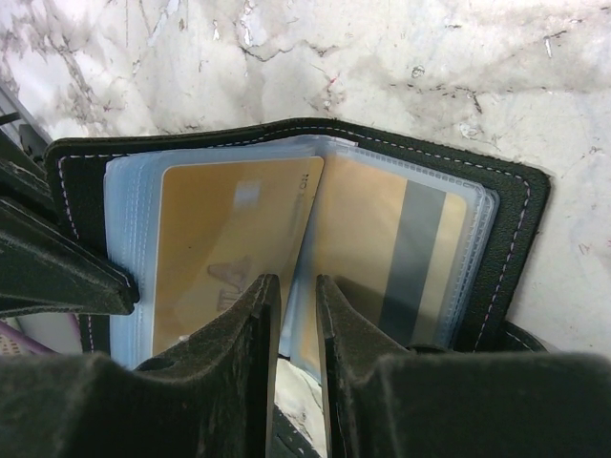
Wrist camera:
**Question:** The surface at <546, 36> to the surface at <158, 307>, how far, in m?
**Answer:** 0.129 m

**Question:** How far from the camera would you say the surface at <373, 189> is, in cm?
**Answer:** 12.8 cm

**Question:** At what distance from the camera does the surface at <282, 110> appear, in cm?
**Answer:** 16.2 cm

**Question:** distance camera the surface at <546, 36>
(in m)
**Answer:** 0.094 m

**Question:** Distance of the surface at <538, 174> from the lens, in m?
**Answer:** 0.099 m

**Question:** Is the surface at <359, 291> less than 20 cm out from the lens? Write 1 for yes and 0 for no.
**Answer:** 1

